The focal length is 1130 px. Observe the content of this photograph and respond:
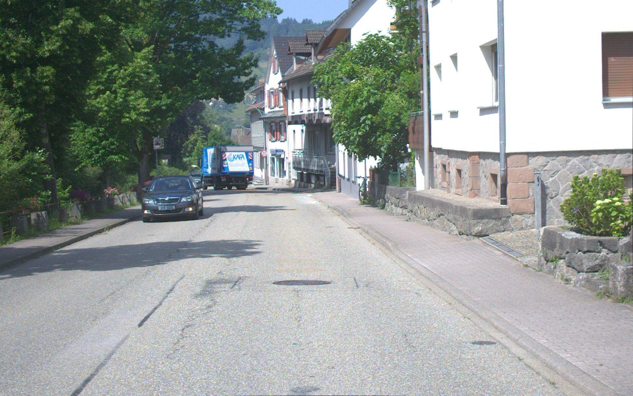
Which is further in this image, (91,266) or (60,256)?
(60,256)

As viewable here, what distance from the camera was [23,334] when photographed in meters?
11.1

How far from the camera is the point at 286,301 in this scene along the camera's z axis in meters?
13.6

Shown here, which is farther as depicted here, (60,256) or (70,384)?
(60,256)

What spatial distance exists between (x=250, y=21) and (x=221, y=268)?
54.4 metres

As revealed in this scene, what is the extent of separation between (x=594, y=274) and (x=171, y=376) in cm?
660

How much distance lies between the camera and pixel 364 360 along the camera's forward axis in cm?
932

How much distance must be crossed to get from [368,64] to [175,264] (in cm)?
2144

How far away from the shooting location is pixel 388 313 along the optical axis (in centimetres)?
1247

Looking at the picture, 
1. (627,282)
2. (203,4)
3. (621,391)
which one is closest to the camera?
(621,391)

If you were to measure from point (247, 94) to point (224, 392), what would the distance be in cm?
6225

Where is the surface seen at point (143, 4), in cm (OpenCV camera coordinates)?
(-558, -612, 3683)

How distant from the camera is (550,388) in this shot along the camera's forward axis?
8155mm

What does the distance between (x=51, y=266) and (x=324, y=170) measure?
5502 cm

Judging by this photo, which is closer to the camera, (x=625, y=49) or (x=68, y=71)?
(x=625, y=49)

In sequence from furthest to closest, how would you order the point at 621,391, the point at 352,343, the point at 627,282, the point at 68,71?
the point at 68,71
the point at 627,282
the point at 352,343
the point at 621,391

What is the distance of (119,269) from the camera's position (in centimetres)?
1871

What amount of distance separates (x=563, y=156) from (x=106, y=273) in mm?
8874

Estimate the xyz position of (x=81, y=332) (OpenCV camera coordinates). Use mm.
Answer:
(-2288, 1347, 11082)

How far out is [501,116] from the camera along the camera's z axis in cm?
2258

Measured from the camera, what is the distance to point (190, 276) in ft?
54.4

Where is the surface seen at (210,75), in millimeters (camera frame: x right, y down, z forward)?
(-6009, -6806, 65508)

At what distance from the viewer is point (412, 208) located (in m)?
35.2
